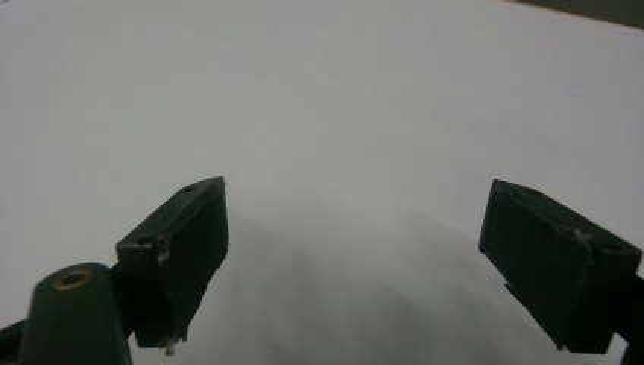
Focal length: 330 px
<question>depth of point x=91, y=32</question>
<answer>around 244 millimeters</answer>
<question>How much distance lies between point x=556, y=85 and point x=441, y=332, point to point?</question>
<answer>around 208 millimeters</answer>
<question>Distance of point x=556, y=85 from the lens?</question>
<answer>around 235 millimeters</answer>
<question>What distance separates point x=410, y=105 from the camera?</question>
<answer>around 212 millimeters</answer>
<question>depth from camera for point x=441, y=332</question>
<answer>around 125 millimeters</answer>
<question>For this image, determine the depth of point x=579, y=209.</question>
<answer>around 166 millimeters</answer>
